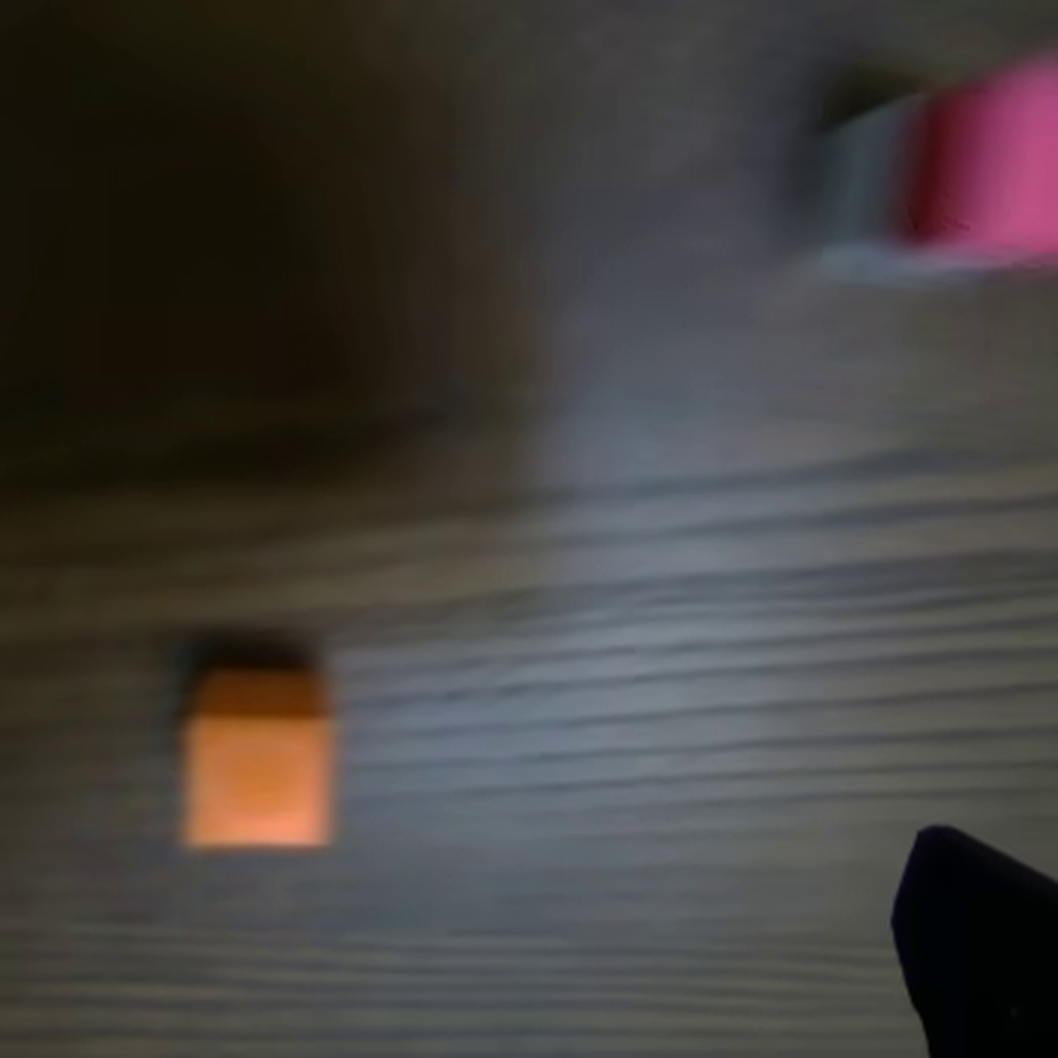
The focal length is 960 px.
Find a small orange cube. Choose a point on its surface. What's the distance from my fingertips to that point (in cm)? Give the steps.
Where the fingertips would meet: at (428, 884), depth ≈ 9.6 cm
Small orange cube: at (260, 724), depth ≈ 18.0 cm
Forward = object depth - fingertip depth = 18.0 - 9.6 = 8.4 cm
Right of the fingertips ≈ -3.1 cm
Down from the fingertips ≈ 0.1 cm
Total distance = sqrt(forward^2 + right^2 + down^2) = sqrt(8.4^2 + (-3.1)^2 + 0.1^2) = 9.0 cm
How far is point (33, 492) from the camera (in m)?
0.18
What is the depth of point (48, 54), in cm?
16.9
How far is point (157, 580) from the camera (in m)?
0.19
